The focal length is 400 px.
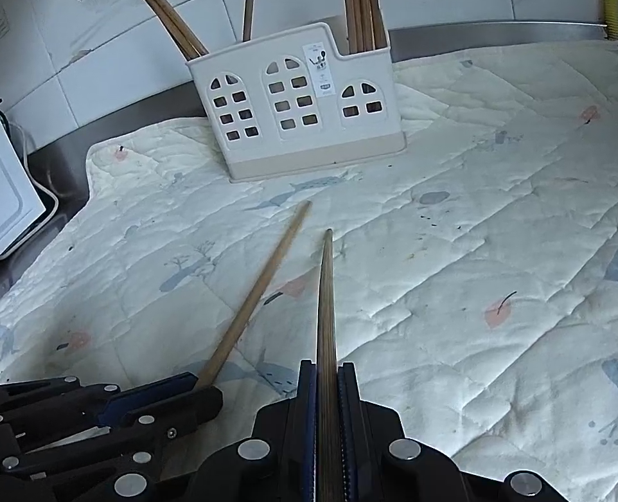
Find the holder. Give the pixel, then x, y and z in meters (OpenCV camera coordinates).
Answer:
(297,108), at (-0.011, -0.135, 0.357)

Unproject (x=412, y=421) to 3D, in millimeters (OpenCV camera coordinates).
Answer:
(43, 71, 150)

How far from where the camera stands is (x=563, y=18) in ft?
1.057

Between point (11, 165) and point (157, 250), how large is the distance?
43.9cm

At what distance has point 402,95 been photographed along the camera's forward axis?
15.81 inches

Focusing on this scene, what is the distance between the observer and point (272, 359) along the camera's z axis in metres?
0.202

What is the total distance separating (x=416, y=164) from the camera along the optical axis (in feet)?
1.134

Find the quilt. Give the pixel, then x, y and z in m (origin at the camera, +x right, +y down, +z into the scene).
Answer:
[548,256], at (0.142, 0.001, 0.204)

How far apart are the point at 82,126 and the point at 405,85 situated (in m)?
0.510

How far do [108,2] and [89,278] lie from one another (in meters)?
0.396

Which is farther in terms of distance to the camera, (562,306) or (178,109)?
(178,109)

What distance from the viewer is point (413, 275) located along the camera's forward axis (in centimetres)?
22.6

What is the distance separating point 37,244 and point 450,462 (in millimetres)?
690

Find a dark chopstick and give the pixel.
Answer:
(326, 326)

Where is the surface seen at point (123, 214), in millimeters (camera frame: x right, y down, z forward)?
(-230, -48, 451)

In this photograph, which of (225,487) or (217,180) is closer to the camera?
(225,487)

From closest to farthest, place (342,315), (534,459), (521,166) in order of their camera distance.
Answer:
(534,459)
(342,315)
(521,166)

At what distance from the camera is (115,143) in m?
0.526

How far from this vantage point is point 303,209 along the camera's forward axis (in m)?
0.329

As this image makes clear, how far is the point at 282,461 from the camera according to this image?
75mm
